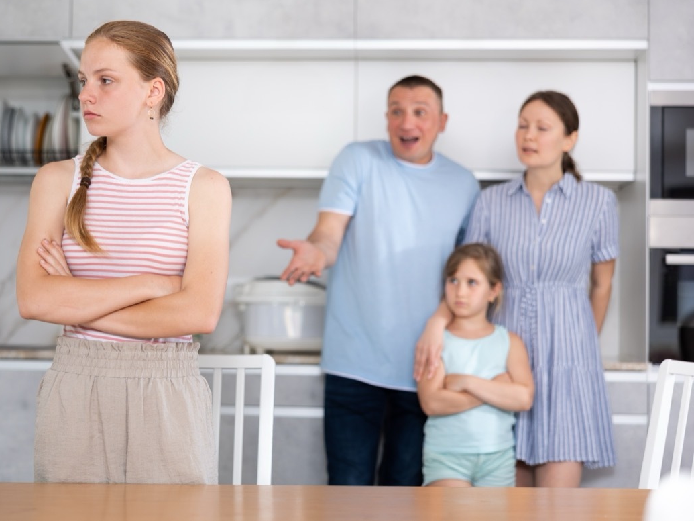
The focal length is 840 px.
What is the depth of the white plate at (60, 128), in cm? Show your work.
Edge pixels: (65, 96), (62, 152)
Real size ≈ 18.7 cm
Size in pixels = sqrt((65 - 62)^2 + (152 - 96)^2) = 56 px
Depth = focal length * real size / size in pixels = 840 * 18.7 / 56 = 280.5 cm
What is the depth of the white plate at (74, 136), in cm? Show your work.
Edge pixels: (74, 111), (73, 156)
Real size ≈ 14.8 cm
Size in pixels = sqrt((74 - 73)^2 + (156 - 111)^2) = 45 px
Depth = focal length * real size / size in pixels = 840 * 14.8 / 45 = 276.3 cm
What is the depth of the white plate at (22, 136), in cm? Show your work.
Edge pixels: (22, 108), (18, 163)
Real size ≈ 18.7 cm
Size in pixels = sqrt((22 - 18)^2 + (163 - 108)^2) = 55 px
Depth = focal length * real size / size in pixels = 840 * 18.7 / 55 = 285.6 cm
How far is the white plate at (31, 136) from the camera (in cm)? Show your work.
Edge pixels: (32, 113), (29, 166)
Real size ≈ 17.8 cm
Size in pixels = sqrt((32 - 29)^2 + (166 - 113)^2) = 53 px
Depth = focal length * real size / size in pixels = 840 * 17.8 / 53 = 282.1 cm
